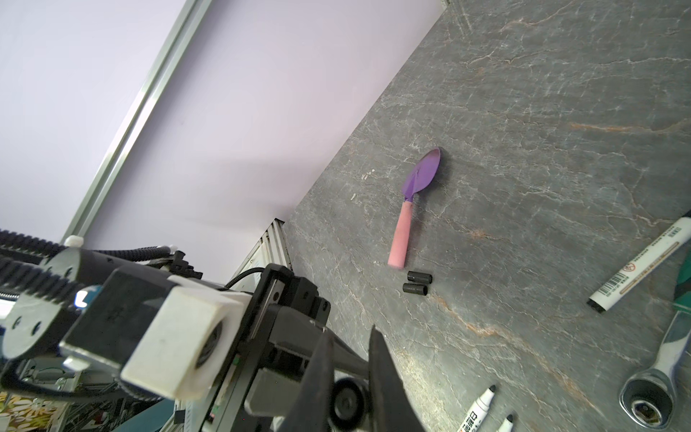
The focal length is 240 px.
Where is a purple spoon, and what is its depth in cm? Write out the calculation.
Pixel: (421, 176)
Endpoints: (389, 265), (429, 152)
Size in pixels = √((429 - 389)² + (265 - 152)²) = 120 px
True size ≈ 19.4 cm
Distance = focal length × true size / size in pixels = 240 × 19.4 / 120 = 38.8 cm
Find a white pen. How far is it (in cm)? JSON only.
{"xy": [476, 414], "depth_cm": 25.3}
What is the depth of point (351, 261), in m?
0.464
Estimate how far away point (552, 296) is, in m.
0.252
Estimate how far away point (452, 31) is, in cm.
51.0
